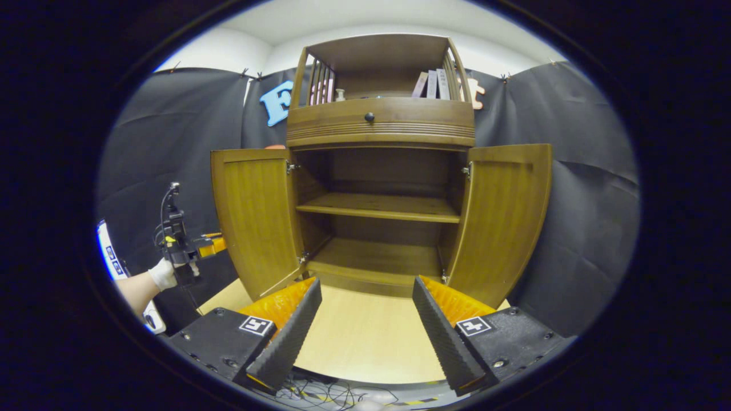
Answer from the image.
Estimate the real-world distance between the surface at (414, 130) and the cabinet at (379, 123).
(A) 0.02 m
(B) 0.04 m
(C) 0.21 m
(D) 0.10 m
(D) 0.10 m
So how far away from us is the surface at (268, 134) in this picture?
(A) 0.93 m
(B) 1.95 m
(A) 0.93 m
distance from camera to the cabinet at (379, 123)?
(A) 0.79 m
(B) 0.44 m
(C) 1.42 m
(B) 0.44 m
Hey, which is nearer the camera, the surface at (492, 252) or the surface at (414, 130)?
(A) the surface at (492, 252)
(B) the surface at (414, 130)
(A) the surface at (492, 252)
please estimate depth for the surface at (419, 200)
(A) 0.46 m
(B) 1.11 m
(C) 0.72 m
(C) 0.72 m
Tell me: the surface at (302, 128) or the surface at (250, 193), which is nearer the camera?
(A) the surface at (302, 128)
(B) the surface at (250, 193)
(B) the surface at (250, 193)
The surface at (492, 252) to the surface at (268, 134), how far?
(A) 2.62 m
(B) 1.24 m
(B) 1.24 m
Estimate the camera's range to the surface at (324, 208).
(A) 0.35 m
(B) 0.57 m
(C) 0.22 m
(B) 0.57 m
